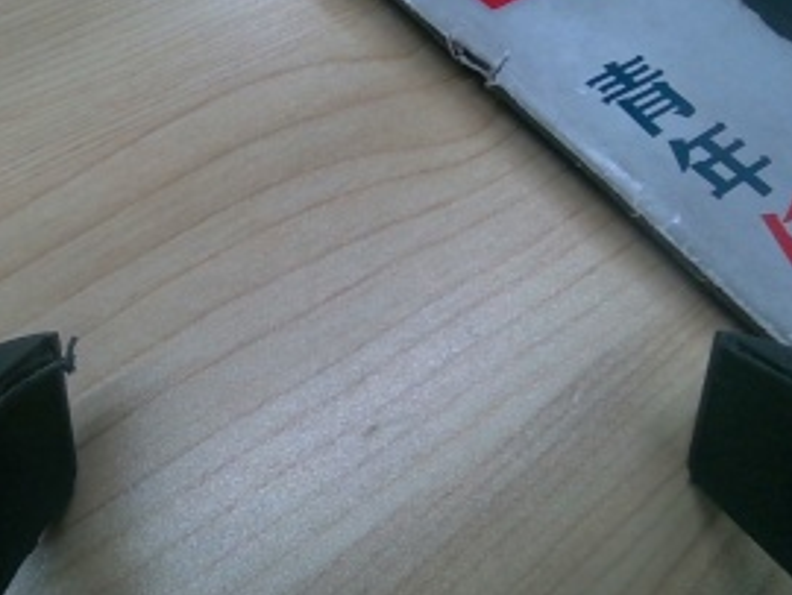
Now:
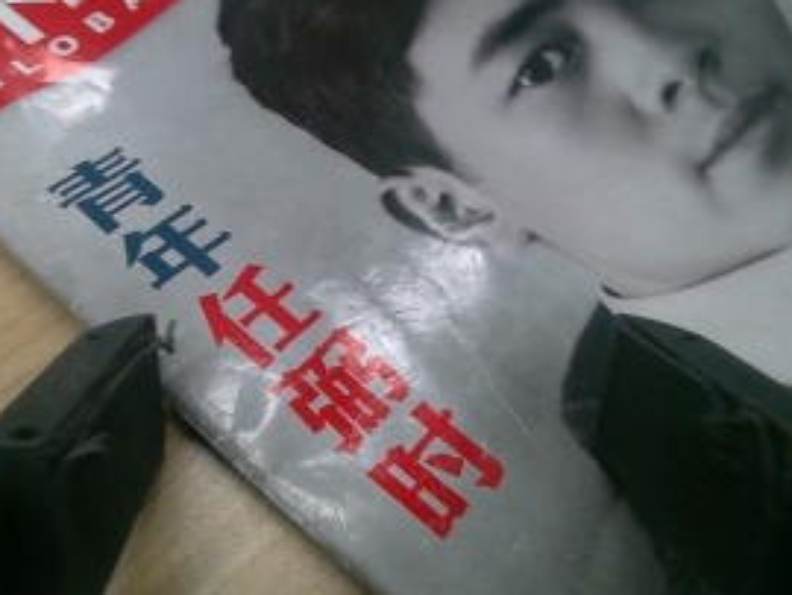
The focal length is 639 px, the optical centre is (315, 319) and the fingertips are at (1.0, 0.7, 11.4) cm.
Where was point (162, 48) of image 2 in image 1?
out of view
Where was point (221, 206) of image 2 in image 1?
[754, 130]
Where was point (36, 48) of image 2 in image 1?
out of view
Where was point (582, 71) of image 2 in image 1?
out of view
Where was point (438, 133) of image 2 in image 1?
out of view
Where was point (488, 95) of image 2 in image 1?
out of view
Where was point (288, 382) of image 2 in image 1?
out of view
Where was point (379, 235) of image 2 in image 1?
out of view
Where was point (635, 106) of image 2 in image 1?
out of view
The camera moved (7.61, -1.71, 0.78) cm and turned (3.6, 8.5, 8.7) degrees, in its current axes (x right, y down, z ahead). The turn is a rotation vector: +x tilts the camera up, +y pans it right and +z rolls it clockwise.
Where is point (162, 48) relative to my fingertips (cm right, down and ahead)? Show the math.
Match in image 1: out of view, so can't triangulate
Depth ≈ 13.8 cm
Right of the camera = (x − centre x) × depth / focal length = (162 − 315) × 13.8 / 639 = -3.3 cm
Down from the camera = (y − centre y) × depth / focal length = (48 − 319) × 13.8 / 639 = -5.9 cm
From the fingertips = (right, down, depth) − fingertips = (-3.3, -5.9, 13.8) − (1.0, 0.7, 11.4) = (-4.3, -6.6, 2.4) cm
Between the fingers? no
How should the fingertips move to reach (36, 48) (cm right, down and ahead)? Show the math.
Match in image 1: out of view, so can't triangulate
Depth ≈ 14.0 cm
Right of the camera = (x − centre x) × depth / focal length = (36 − 315) × 14.0 / 639 = -6.1 cm
Down from the camera = (y − centre y) × depth / focal length = (48 − 319) × 14.0 / 639 = -5.9 cm
From the fingertips = (right, down, depth) − fingertips = (-6.1, -5.9, 14.0) − (1.0, 0.7, 11.4) = (-7.1, -6.6, 2.6) cm
Between the fingers? no
